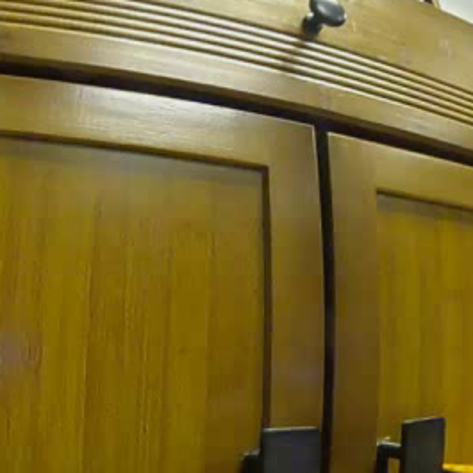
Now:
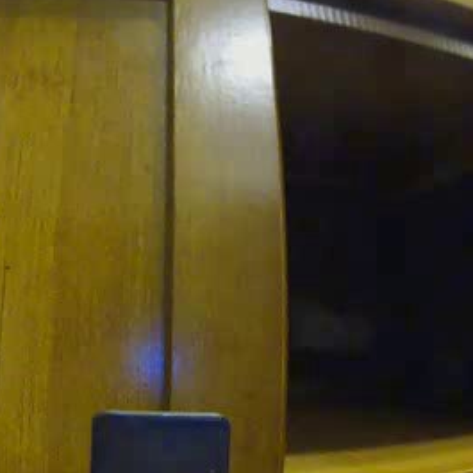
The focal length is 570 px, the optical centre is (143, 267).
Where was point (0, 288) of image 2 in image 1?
[179, 352]
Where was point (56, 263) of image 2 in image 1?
[211, 336]
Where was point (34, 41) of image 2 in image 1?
[190, 182]
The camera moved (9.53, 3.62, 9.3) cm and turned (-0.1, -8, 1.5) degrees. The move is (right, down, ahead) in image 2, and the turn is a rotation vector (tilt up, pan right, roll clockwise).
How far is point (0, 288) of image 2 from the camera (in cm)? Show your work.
Match in image 1: (179, 352)
Lens distortion: too large to triangulate
Depth ≈ 16.2 cm
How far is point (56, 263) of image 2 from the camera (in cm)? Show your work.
Match in image 1: (211, 336)
Lens distortion: too large to triangulate
Depth ≈ 16.5 cm
